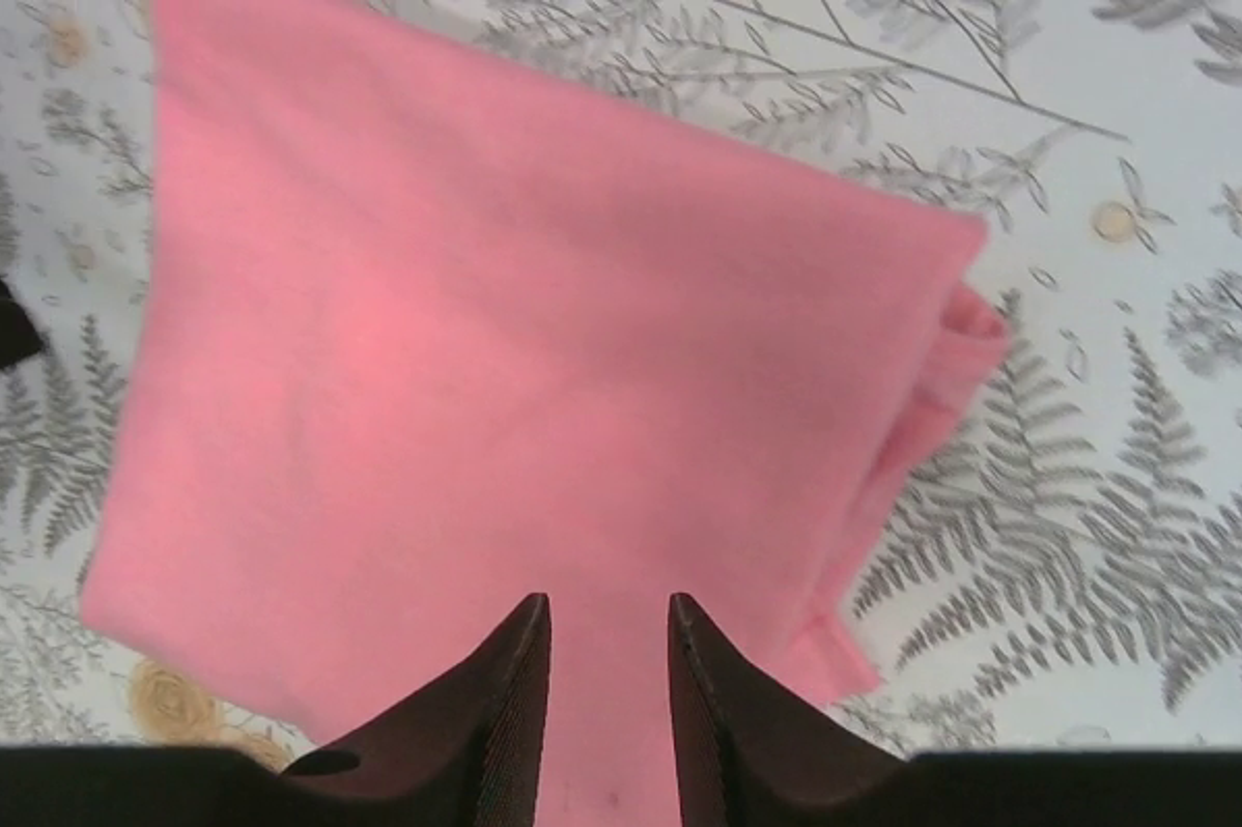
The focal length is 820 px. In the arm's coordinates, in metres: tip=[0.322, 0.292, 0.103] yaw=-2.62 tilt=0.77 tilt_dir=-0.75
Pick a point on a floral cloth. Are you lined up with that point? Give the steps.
Floral cloth: at (1066, 589)
Spot straight below the gripper: (677, 546)
Gap right in the image ≈ 0.097 m
Gap up in the image ≈ -0.011 m
Image right, in the arm's axes = (cos(yaw), sin(yaw)) = (cos(-2.62), sin(-2.62)) = (-0.867, -0.498)
Image up, in the arm's axes = (-sin(yaw), cos(yaw)) = (0.498, -0.867)
Move = gap right × image right + gap up × image up = 0.097 × (-0.867, -0.498) + (-0.011) × (0.498, -0.867) = (-0.090, -0.039) m
New position = tip + move = (0.322, 0.292) + (-0.090, -0.039) = (0.232, 0.253) m
Length of the move = √((-0.090)² + (-0.039)²) = 0.098 m
Lined up (within 0.02 m)? 0.098 ≥ 0.02, so no
